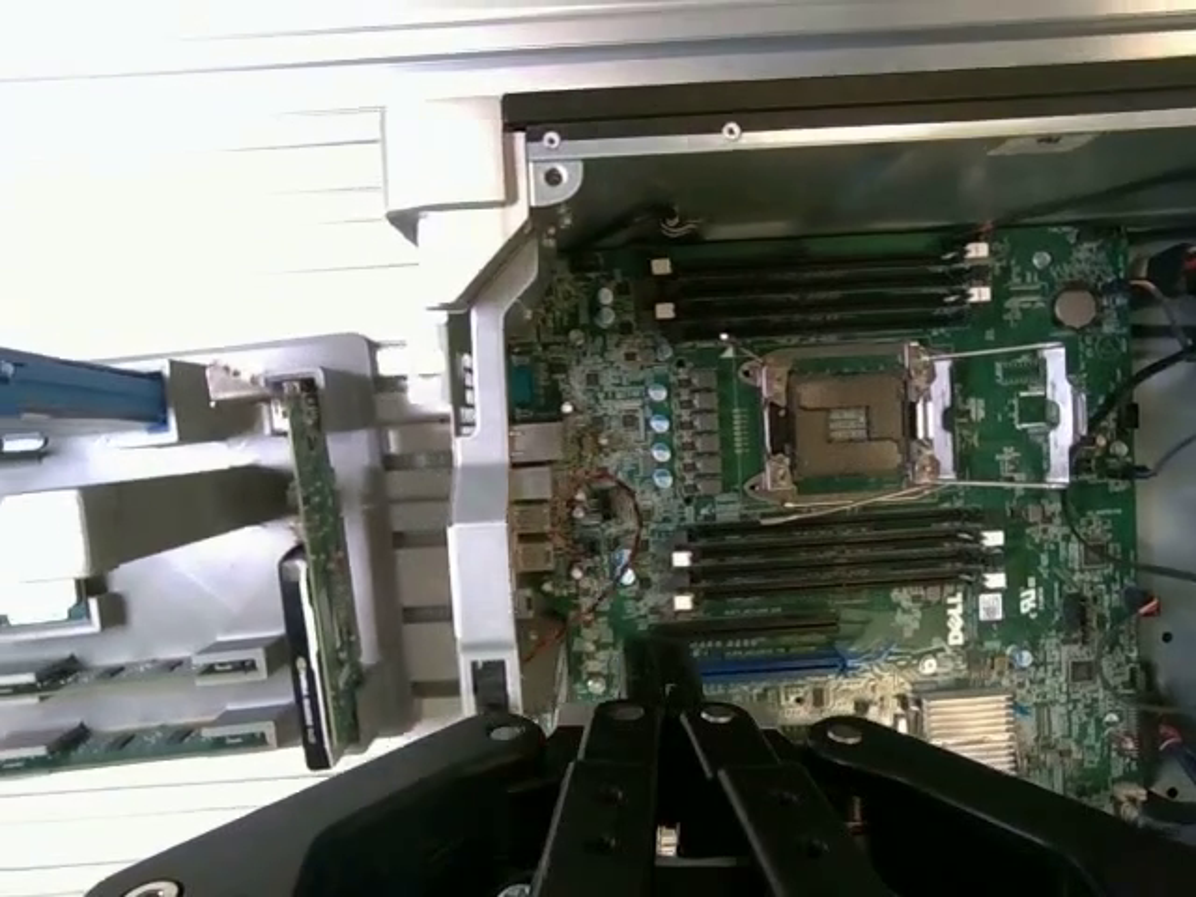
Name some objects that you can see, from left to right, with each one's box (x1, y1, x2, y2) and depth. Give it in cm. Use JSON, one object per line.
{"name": "blue plastic part", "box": [0, 348, 168, 426], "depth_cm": 25.3}
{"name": "green circuit board", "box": [278, 377, 363, 757], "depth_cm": 30.7}
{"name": "green circuit board", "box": [508, 228, 1138, 805], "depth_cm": 35.9}
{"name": "black RAM slot", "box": [652, 613, 839, 639], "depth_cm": 35.8}
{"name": "black RAM slot", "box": [662, 305, 970, 342], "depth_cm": 35.5}
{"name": "black RAM slot", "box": [673, 247, 972, 278], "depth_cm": 34.9}
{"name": "black RAM slot", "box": [675, 290, 966, 325], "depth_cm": 35.3}
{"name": "black RAM slot", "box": [686, 544, 987, 583], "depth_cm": 36.0}
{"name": "black RAM slot", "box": [688, 505, 985, 544], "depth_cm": 35.9}
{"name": "black RAM slot", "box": [688, 523, 979, 566], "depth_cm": 35.8}
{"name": "black RAM slot", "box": [691, 564, 977, 602], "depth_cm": 36.0}
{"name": "blue plastic part", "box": [695, 650, 852, 684], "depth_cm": 35.8}
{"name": "CPU socket", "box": [740, 344, 934, 506], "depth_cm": 35.8}
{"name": "silver heatsink", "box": [921, 691, 1017, 774], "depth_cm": 36.0}
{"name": "black cable", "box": [1088, 346, 1196, 434], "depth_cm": 34.8}

